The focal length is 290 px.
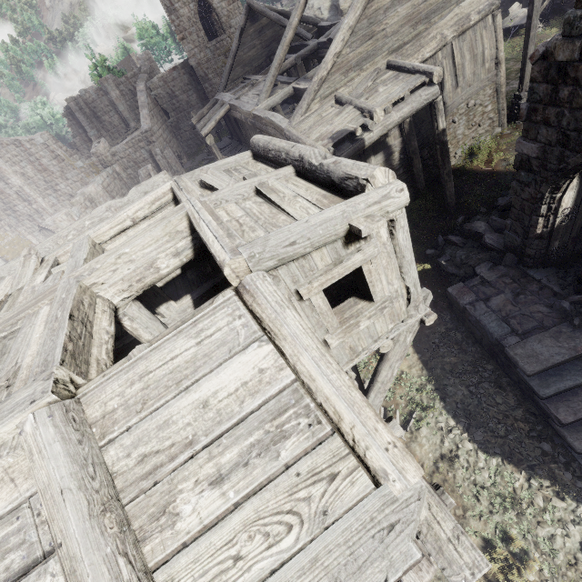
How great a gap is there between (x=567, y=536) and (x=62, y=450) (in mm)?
9846

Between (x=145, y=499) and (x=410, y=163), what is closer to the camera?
(x=145, y=499)

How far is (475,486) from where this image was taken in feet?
24.8

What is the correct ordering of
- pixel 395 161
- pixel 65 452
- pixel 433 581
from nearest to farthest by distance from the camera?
1. pixel 65 452
2. pixel 433 581
3. pixel 395 161

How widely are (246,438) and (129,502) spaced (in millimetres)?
1211

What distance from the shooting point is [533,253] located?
8.78 metres

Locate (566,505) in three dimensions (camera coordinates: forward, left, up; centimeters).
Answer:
(668, -631, -492)

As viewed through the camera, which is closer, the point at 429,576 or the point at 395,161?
the point at 429,576

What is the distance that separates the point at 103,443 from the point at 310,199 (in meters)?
3.93

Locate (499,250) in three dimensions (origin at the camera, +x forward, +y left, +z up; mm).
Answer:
(10102, -7245, 1405)

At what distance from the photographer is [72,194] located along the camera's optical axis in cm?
2927

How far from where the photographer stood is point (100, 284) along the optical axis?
16.3 feet

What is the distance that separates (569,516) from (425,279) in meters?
7.51

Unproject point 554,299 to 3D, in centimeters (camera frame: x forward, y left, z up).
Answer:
(837, -757, -25)

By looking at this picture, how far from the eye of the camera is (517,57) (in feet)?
57.5

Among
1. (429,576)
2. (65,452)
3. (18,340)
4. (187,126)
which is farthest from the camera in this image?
(187,126)

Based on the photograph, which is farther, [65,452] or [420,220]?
[420,220]

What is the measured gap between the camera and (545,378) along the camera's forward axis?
739cm

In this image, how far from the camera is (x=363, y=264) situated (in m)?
4.22

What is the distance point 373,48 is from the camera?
10336 millimetres

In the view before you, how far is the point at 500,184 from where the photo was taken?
40.6 ft

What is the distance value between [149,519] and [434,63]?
15.6 meters

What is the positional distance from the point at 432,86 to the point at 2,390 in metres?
12.9
